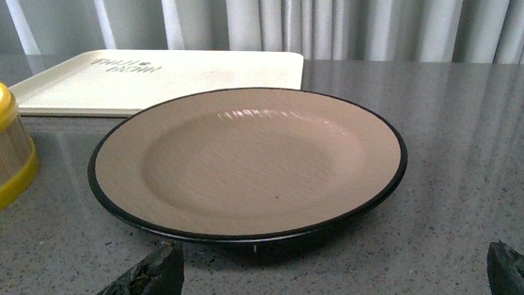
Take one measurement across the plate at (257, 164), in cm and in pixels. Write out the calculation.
Actual size ≈ 21.3 cm
Edges: (88, 173), (407, 157)
Apparent size = √((407 − 88)² + (173 − 157)²) = 319 px
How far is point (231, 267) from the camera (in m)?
0.235
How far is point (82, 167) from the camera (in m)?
0.345
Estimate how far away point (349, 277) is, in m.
0.228
